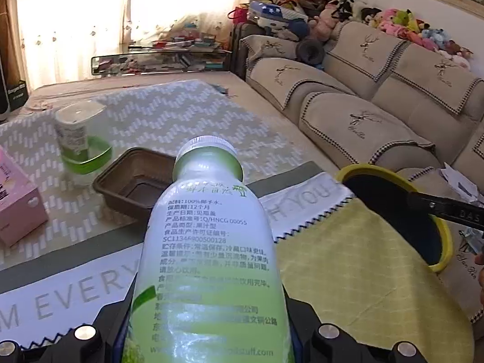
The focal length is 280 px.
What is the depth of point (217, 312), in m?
0.072
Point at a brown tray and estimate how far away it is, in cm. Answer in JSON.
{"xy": [132, 180], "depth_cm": 26.0}
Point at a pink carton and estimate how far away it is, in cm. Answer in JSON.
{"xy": [6, 195], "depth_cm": 18.6}
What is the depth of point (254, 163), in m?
0.309
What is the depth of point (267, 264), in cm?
8.7
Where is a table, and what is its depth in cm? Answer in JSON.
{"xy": [339, 266], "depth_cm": 21.2}
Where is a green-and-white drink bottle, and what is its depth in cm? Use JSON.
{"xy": [210, 252], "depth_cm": 8.6}
